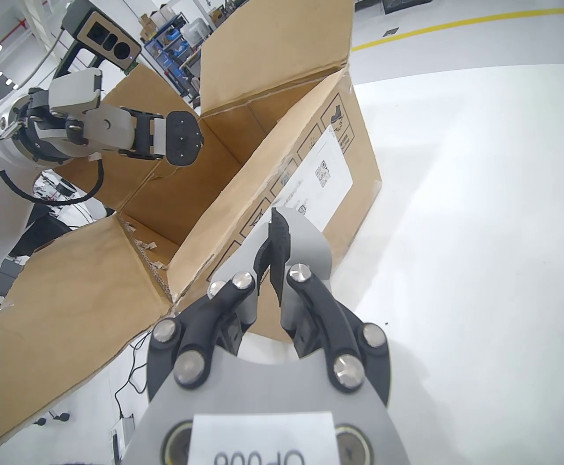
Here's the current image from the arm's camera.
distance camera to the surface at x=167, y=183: 36 centimeters.
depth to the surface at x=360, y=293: 23 centimeters.
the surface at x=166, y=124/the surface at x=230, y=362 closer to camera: The surface at x=230, y=362.
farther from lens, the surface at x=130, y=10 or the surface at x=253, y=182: The surface at x=130, y=10.
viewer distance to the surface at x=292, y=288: 8 centimeters.
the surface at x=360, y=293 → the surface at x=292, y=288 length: 18 centimeters.
